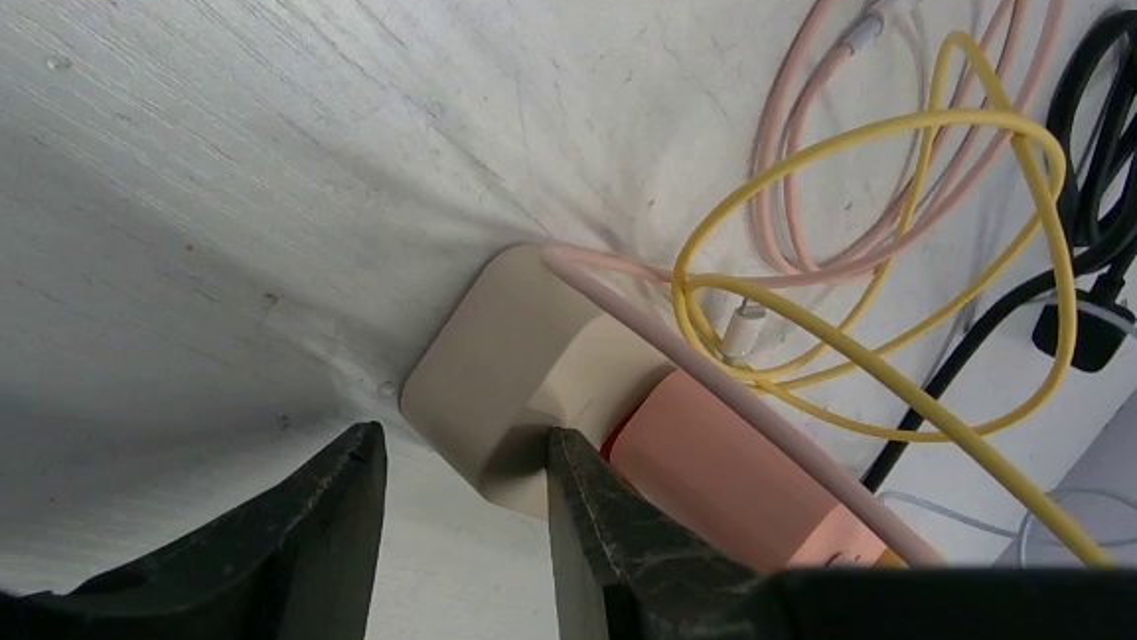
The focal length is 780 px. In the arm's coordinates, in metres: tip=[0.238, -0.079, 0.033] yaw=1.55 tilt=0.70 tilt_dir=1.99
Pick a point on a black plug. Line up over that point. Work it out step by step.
Black plug: at (1100, 338)
Where the gripper would land: (462, 444)
Error right in the image ≈ 0.380 m
Error up in the image ≈ -0.117 m (measured parallel to the ground, though from here the point appears above the landing spot)
Image right, in the arm's axes = (cos(yaw), sin(yaw)) = (cos(1.55), sin(1.55)) = (0.021, 1.000)
Image up, in the arm's axes = (-sin(yaw), cos(yaw)) = (-1.000, 0.021)
Move = error right * image right + error up * image up = 0.380 * (0.021, 1.000) + (-0.117) * (-1.000, 0.021) = (0.125, 0.378) m
Goal = tip + move = (0.238, -0.079) + (0.125, 0.378) = (0.363, 0.299) m
Length of the move = sqrt(0.125^2 + 0.378^2) = 0.398 m
Already lined up (within 0.02 m)? 0.398 >= 0.02, so no
